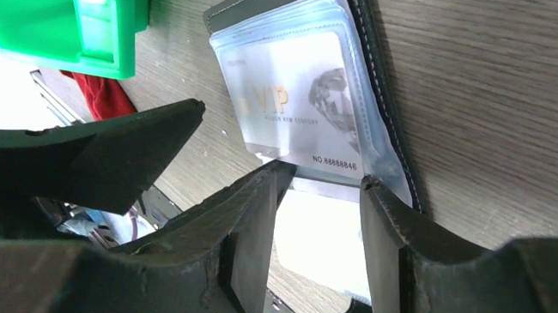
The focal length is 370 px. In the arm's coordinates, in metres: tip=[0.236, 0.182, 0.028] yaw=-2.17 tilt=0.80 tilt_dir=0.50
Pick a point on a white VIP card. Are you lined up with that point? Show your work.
White VIP card: pixel (284, 75)
Where the gripper would land if lowered vertically: (331, 170)
Offset right in the picture: about -0.026 m
Offset up in the picture: about 0.036 m
Picture right, in the arm's axes = (cos(yaw), sin(yaw)) = (cos(-2.17), sin(-2.17)) = (-0.564, -0.826)
Picture up, in the arm's axes = (-sin(yaw), cos(yaw)) = (0.826, -0.564)
Move = offset right * picture right + offset up * picture up = -0.026 * (-0.564, -0.826) + 0.036 * (0.826, -0.564) = (0.044, 0.001) m
New position = tip + move = (0.236, 0.182) + (0.044, 0.001) = (0.280, 0.183) m
Distance to move = sqrt(0.044^2 + 0.001^2) = 0.044 m
Lined up (within 0.02 m)? 0.044 >= 0.02, so no
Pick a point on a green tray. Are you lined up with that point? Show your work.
Green tray: pixel (64, 28)
Where the gripper would land if lowered vertically: (331, 170)
Offset right in the picture: about -0.190 m
Offset up in the picture: about 0.033 m
Picture right, in the arm's axes = (cos(yaw), sin(yaw)) = (cos(-2.17), sin(-2.17)) = (-0.564, -0.826)
Picture up, in the arm's axes = (-sin(yaw), cos(yaw)) = (0.826, -0.564)
Move = offset right * picture right + offset up * picture up = -0.190 * (-0.564, -0.826) + 0.033 * (0.826, -0.564) = (0.134, 0.138) m
New position = tip + move = (0.236, 0.182) + (0.134, 0.138) = (0.370, 0.320) m
Distance to move = sqrt(0.134^2 + 0.138^2) = 0.192 m
Lined up (within 0.02 m)? 0.192 >= 0.02, so no
